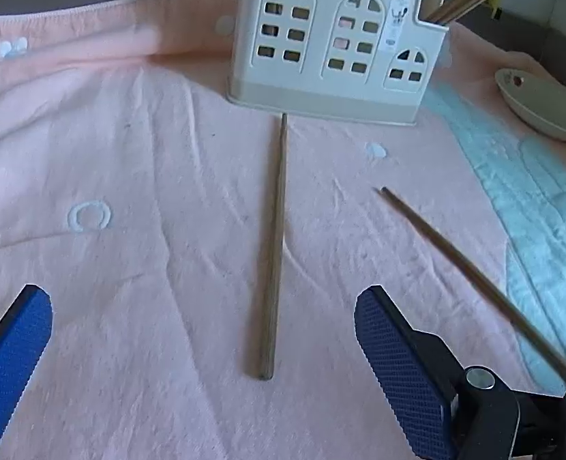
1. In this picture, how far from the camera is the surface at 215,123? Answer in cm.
about 32.6 centimeters
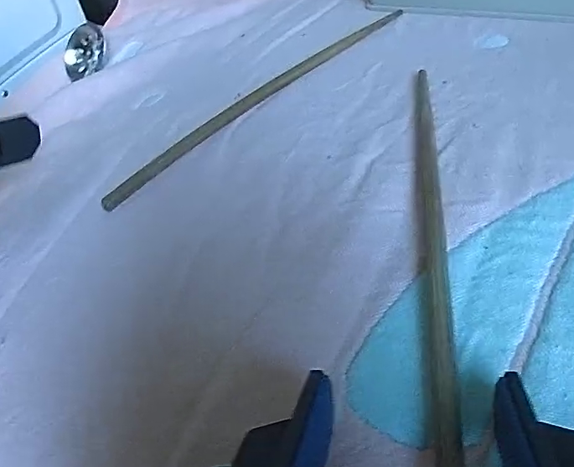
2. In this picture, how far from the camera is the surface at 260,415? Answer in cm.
about 13.8 centimeters
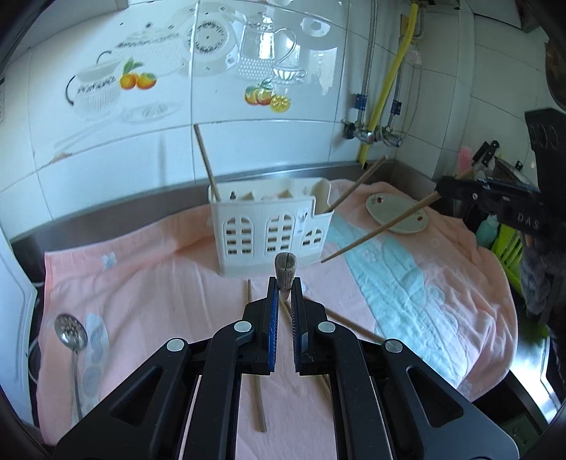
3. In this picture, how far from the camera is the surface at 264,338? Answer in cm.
about 7.2 centimeters
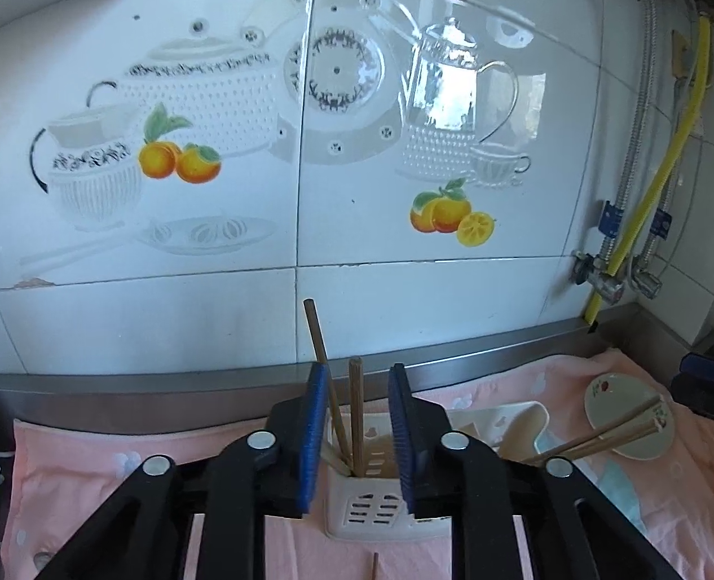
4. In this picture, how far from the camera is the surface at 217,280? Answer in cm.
about 27.7 centimeters
